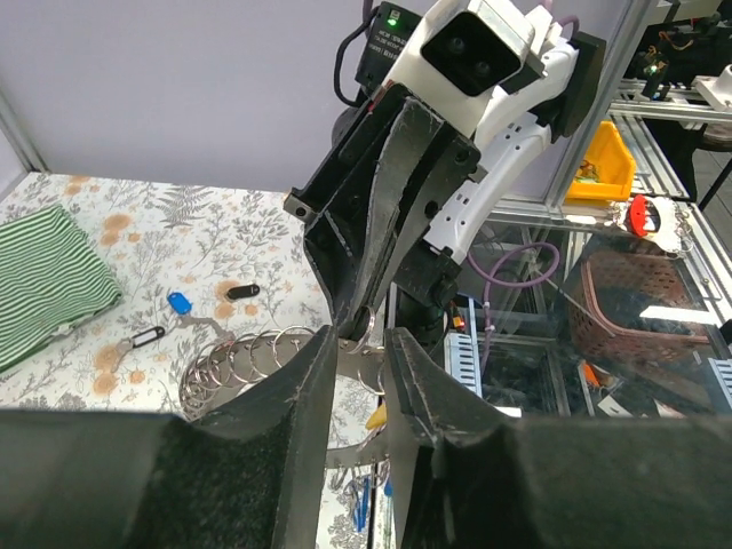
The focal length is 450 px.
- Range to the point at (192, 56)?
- 70.9 centimetres
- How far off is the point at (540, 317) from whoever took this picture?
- 67.2 centimetres
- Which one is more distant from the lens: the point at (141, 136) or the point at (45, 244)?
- The point at (141, 136)
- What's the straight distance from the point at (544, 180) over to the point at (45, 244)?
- 86.3 centimetres
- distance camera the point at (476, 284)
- 70.7 centimetres
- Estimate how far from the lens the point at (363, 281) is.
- 20.6 centimetres
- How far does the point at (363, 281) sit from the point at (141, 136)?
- 79.4 centimetres
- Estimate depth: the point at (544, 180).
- 82.2 centimetres
